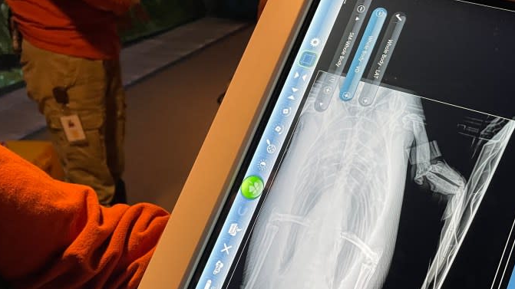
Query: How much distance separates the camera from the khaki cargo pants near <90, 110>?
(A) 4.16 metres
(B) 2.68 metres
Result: B
